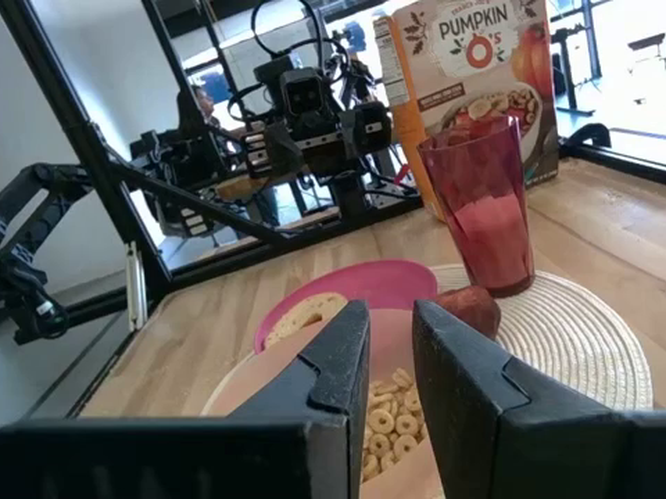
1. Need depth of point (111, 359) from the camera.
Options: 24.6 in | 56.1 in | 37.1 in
24.6 in
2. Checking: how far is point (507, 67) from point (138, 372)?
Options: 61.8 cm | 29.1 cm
61.8 cm
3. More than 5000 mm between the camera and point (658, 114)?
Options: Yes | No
No
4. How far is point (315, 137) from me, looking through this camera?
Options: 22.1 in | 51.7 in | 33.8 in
22.1 in
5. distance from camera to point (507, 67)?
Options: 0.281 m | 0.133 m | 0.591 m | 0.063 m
0.591 m
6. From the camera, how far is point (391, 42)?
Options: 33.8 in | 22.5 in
22.5 in
